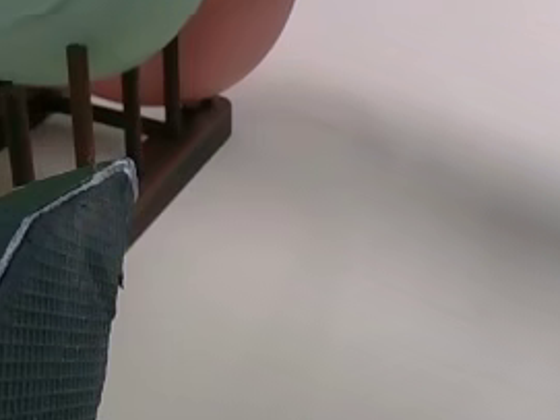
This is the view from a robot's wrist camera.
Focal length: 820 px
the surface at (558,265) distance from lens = 13.8 inches
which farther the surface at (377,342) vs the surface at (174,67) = The surface at (174,67)
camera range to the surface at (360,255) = 13.9 inches
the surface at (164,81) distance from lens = 15.0 inches
